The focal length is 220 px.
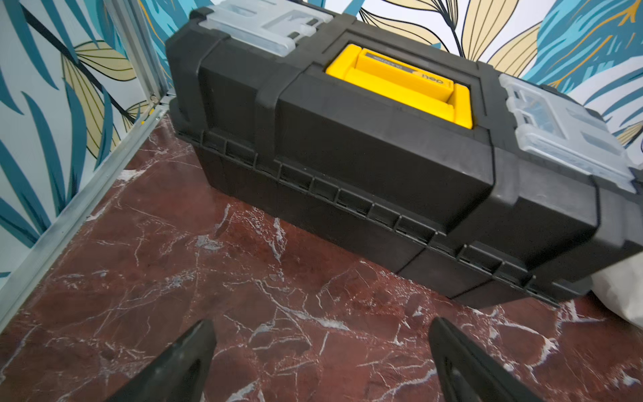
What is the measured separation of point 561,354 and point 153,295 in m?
0.465

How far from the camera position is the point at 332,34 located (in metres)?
0.225

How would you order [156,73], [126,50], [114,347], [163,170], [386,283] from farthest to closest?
[156,73] → [126,50] → [163,170] → [386,283] → [114,347]

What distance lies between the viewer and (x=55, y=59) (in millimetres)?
282

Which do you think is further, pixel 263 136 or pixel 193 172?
pixel 193 172

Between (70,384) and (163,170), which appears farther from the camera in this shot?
(163,170)

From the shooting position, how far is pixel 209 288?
242 mm

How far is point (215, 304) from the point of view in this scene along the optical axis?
23.5cm

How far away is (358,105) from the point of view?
168 mm

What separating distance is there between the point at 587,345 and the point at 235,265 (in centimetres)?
44.2

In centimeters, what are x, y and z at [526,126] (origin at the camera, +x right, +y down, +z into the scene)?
(15.9, -5.4, 17.4)

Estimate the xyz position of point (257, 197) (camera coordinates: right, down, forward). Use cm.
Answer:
(-7.9, -0.2, 27.7)

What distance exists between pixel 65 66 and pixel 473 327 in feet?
1.965

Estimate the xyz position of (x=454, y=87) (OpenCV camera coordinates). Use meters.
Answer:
(0.123, -0.097, 0.207)

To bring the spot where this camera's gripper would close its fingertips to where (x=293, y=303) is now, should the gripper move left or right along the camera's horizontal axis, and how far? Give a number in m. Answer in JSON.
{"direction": "left", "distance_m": 0.030}

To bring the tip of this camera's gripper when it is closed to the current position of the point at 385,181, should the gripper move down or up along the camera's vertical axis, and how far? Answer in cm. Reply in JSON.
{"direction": "up", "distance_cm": 6.5}

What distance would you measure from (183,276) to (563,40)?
2.247 feet

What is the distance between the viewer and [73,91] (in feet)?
1.009

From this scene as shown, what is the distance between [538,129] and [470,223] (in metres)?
0.086

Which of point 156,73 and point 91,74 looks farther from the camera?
point 156,73

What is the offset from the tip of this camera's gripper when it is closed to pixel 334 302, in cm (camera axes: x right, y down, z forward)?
(1.5, 5.9, 16.0)

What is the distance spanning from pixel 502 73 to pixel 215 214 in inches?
14.52

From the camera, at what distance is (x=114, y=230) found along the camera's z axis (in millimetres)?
261

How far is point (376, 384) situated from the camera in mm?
219

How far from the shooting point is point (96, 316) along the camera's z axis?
0.698ft

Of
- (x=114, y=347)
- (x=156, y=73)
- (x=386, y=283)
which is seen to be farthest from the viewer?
(x=156, y=73)

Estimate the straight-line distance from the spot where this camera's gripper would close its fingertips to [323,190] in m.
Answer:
0.126
